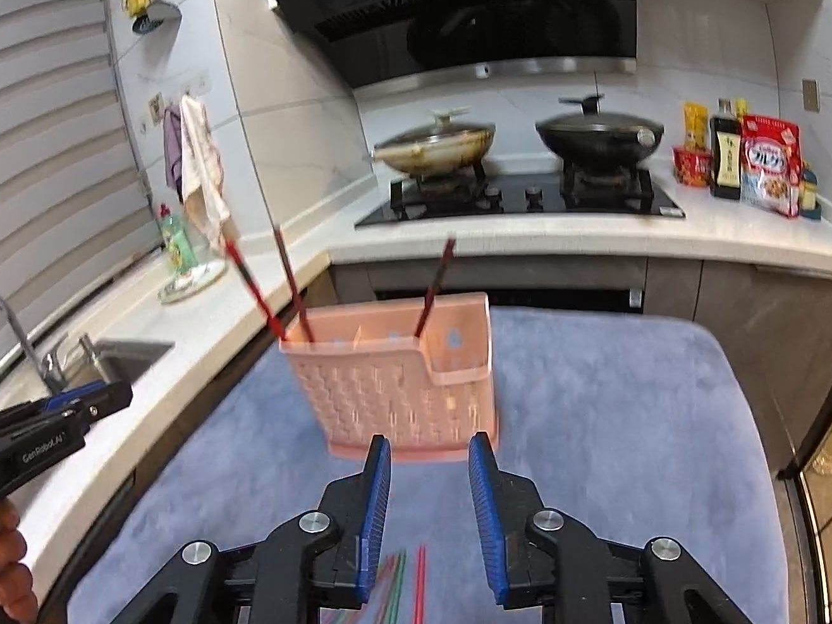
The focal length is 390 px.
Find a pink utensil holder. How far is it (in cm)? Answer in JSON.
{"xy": [400, 387], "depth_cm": 33.7}
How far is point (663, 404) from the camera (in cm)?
38.0
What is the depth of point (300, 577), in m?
0.061
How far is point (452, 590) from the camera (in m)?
0.274
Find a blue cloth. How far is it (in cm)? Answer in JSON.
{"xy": [616, 432], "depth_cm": 36.9}
